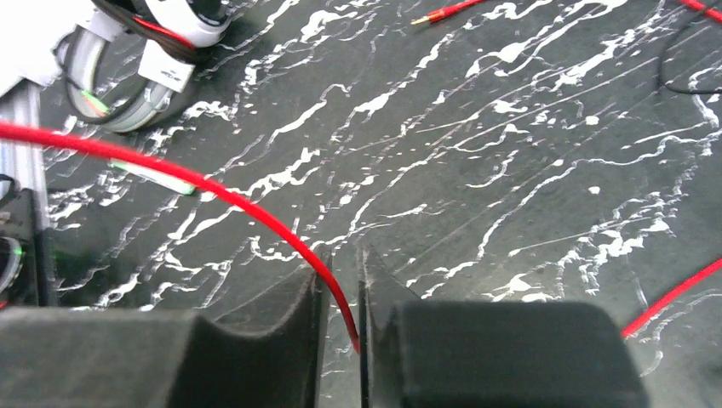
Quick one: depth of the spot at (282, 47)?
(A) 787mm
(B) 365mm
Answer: B
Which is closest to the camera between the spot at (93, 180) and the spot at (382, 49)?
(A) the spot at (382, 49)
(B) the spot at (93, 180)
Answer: A
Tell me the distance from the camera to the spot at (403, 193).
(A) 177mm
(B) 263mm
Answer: B
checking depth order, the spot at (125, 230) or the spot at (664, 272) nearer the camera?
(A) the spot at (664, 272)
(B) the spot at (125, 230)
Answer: A
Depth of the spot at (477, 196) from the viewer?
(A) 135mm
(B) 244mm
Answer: B
